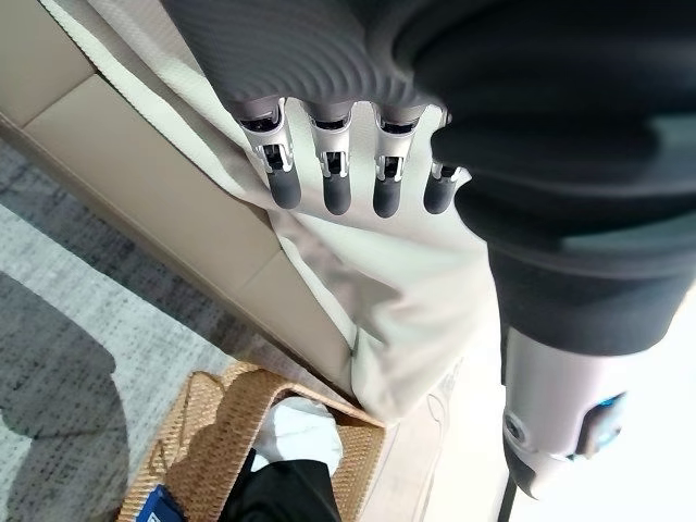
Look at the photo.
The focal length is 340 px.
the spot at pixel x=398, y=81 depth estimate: 7.6 cm
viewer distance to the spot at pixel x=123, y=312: 40.5 cm
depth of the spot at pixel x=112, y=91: 26.4 cm
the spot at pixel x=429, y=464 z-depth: 106.9 cm
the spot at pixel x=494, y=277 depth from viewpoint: 7.8 cm
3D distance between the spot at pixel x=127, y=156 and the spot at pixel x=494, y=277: 30.6 cm
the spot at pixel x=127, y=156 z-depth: 27.4 cm
